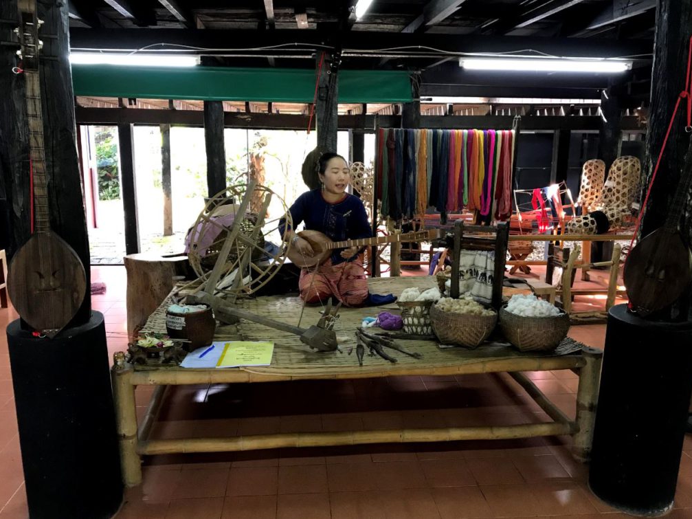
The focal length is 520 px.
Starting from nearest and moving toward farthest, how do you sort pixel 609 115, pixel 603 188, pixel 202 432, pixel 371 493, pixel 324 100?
pixel 371 493 < pixel 202 432 < pixel 324 100 < pixel 603 188 < pixel 609 115

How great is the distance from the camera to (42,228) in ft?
7.54

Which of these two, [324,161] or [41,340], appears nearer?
[41,340]

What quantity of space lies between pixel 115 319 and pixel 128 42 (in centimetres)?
318

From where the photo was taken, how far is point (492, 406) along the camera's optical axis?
152 inches

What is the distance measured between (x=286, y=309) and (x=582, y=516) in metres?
2.42

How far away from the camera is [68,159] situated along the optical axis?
2454 millimetres

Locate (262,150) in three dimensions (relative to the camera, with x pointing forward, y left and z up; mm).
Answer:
(8385, 1328, 1745)

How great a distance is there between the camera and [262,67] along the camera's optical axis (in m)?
6.54

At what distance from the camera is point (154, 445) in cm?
286

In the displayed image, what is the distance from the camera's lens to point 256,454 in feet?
10.7

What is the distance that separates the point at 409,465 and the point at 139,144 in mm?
7357

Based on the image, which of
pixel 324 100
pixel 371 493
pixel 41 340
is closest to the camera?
pixel 41 340

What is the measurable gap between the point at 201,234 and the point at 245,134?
5.18m

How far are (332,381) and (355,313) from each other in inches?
25.5

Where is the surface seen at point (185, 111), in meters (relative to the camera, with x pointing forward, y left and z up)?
(8.18, 2.49, 2.31)

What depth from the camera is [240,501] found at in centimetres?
281

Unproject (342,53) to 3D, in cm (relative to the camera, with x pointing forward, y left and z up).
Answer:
(576, 4, 226)

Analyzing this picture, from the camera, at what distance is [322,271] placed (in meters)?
4.32

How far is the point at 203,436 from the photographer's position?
3.47 m

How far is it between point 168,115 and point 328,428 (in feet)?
20.7

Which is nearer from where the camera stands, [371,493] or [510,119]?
[371,493]

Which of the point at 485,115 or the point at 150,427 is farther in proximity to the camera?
the point at 485,115
